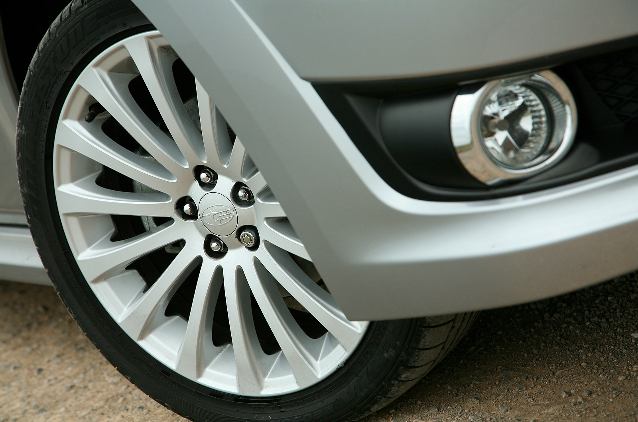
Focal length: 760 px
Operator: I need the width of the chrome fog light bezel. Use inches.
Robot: 5.1 in.
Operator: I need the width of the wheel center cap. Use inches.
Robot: 2.4 in.
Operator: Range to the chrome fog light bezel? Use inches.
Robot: 30.6 in.
